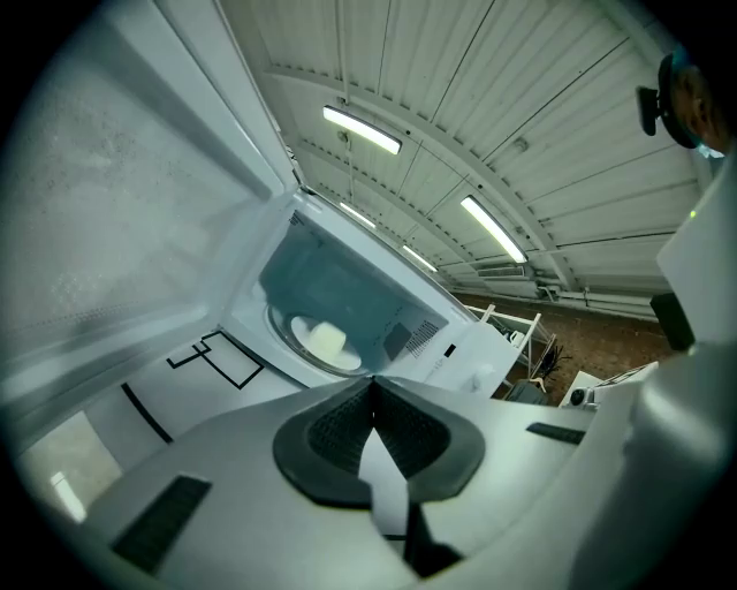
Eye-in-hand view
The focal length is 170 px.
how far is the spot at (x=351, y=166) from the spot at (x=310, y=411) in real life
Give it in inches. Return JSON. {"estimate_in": 152.8}
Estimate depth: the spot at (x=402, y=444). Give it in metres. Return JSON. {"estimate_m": 0.075}
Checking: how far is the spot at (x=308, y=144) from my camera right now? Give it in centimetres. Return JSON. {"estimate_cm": 295.9}
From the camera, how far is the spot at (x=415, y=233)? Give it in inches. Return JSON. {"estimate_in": 149.1}
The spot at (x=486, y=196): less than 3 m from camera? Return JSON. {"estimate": true}
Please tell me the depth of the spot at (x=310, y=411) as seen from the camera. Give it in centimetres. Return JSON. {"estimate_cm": 6.2}
